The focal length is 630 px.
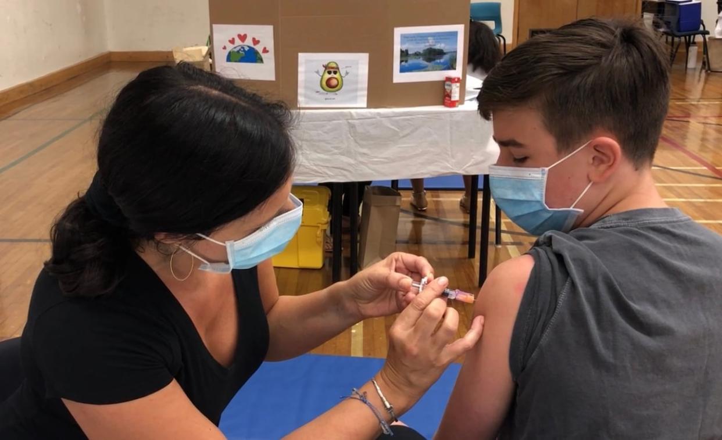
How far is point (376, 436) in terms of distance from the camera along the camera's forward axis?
112 cm

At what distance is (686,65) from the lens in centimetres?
930

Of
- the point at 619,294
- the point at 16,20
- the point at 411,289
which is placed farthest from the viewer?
the point at 16,20

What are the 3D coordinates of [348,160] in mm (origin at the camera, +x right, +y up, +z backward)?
(-54, 259, -2732)

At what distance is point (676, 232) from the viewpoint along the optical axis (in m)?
0.92

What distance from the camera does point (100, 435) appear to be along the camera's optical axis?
101 cm

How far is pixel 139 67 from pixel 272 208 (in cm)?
895

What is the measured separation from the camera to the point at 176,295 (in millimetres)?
1155

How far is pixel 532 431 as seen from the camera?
92 cm

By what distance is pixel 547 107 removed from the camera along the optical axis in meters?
1.06

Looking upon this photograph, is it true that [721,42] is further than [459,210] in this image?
Yes

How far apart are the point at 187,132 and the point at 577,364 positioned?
645 mm

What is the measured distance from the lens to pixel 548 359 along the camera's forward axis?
89 cm

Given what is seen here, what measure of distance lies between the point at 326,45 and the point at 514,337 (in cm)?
193

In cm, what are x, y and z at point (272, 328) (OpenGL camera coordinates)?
(-21, -26, -150)

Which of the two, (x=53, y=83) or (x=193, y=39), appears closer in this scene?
(x=53, y=83)

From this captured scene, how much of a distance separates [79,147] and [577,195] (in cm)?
491

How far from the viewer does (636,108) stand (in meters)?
1.04

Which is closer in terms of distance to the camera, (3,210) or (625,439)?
(625,439)

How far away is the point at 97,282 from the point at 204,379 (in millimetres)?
298

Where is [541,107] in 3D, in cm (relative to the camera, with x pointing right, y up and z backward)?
(31, 19, -107)

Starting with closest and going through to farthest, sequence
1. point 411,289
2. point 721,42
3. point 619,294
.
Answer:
point 619,294
point 411,289
point 721,42

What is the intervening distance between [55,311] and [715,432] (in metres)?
1.02
